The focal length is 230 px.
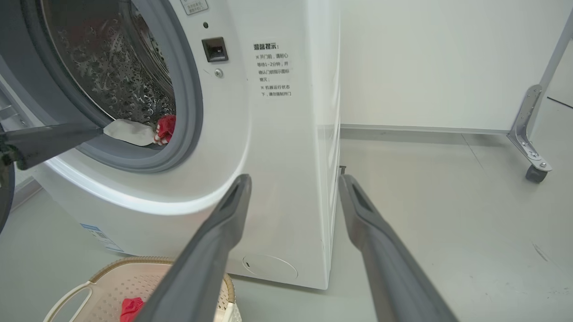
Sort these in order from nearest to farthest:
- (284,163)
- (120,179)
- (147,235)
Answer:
(284,163), (120,179), (147,235)

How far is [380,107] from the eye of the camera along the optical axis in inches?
29.79

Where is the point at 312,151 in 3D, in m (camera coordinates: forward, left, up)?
(0.241, -0.027, 0.011)

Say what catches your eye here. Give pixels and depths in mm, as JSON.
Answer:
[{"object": "washing machine", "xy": [286, 134], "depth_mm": 235}]

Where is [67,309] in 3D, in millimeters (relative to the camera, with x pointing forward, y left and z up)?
(464, 500, -337)

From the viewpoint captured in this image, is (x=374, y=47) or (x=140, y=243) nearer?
(x=140, y=243)

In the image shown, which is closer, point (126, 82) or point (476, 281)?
point (476, 281)

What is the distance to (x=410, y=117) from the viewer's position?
0.752 metres

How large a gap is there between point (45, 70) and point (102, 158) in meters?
0.153

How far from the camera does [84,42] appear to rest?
437 millimetres

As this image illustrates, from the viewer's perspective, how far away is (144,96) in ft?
1.876

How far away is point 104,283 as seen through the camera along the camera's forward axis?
1.231ft

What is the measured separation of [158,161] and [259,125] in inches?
7.11

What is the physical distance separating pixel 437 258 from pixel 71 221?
1.069 m

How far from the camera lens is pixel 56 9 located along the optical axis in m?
0.342

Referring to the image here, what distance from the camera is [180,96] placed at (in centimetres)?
24.9

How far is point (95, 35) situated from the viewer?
1.607ft

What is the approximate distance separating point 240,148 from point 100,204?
0.331 m
